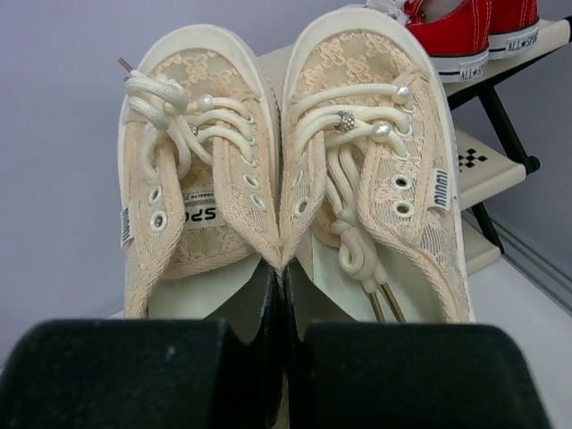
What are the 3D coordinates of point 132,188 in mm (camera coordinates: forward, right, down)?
(162, -71, -13)

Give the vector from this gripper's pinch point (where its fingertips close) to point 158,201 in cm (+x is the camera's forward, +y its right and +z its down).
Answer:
(0.3, -5.2, -2.5)

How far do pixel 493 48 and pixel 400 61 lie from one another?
0.218 meters

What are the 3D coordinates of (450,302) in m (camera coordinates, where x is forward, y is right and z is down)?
(0.131, 0.061, 0.032)

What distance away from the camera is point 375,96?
0.590 feet

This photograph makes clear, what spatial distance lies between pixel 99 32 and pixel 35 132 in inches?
7.23

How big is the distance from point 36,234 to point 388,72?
2.243ft

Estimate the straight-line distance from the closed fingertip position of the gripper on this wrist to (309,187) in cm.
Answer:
3.3

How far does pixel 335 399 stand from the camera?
0.098ft

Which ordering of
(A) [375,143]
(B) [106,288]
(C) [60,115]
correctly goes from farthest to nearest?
(B) [106,288] → (C) [60,115] → (A) [375,143]

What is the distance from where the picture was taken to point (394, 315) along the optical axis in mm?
160

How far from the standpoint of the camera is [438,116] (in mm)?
173

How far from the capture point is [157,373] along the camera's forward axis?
1.21 inches

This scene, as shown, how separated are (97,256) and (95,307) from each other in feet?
0.512

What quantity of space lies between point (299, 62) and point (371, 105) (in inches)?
2.06

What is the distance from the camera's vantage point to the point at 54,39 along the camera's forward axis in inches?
18.68

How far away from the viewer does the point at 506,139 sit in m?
0.536

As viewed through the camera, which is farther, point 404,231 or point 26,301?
point 26,301

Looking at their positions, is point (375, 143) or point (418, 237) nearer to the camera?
point (418, 237)

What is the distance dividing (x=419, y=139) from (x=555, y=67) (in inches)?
20.89

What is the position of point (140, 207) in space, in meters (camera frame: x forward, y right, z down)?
(0.155, -0.065, -0.004)

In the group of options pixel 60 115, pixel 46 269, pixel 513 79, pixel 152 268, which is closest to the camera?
pixel 152 268

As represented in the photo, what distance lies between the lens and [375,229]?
0.143 metres

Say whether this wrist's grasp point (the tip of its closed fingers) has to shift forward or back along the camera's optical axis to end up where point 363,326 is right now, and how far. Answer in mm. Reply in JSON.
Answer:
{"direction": "back", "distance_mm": 116}

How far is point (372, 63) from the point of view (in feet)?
0.628

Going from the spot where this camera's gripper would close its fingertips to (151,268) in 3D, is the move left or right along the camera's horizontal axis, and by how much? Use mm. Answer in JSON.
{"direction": "left", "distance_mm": 49}

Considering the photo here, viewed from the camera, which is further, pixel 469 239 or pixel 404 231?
pixel 469 239
